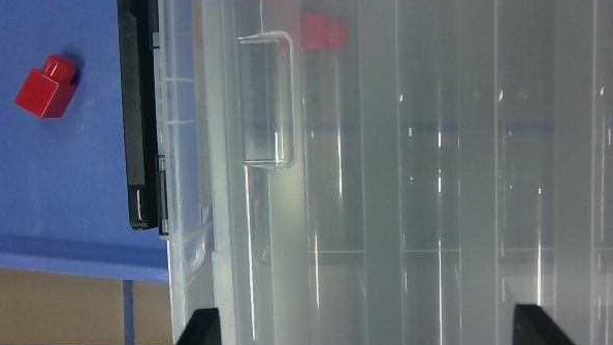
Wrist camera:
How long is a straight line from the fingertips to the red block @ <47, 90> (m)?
0.410m
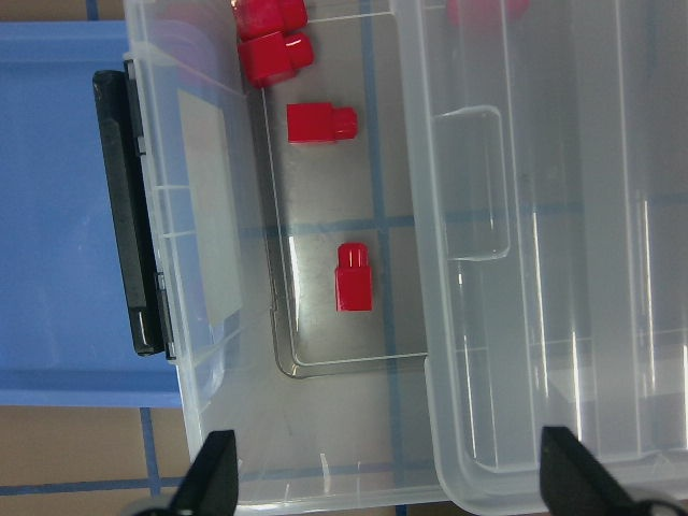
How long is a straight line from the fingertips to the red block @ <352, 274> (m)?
0.266m
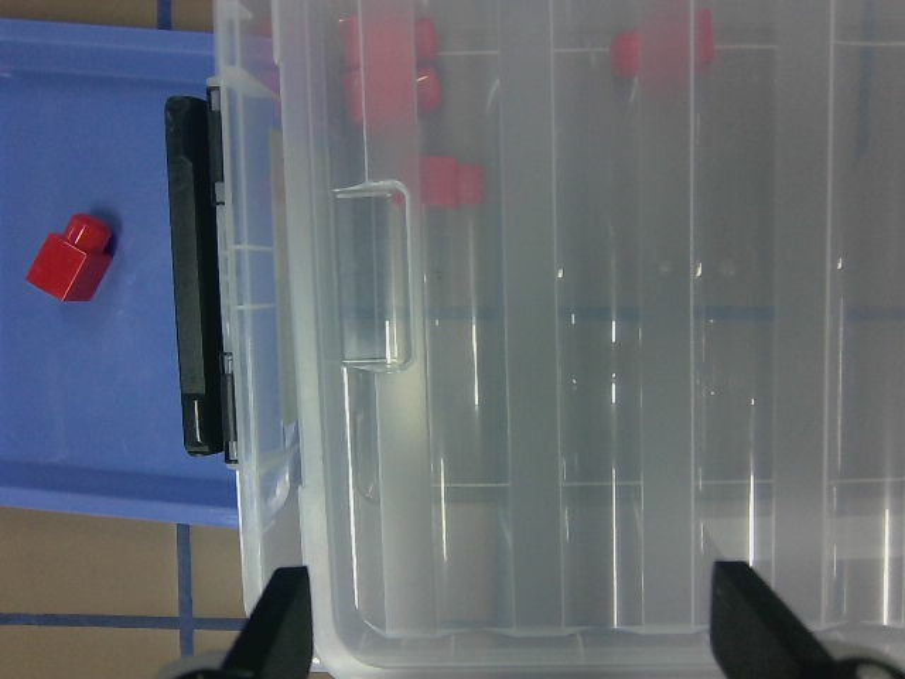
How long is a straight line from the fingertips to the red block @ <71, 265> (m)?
0.409m
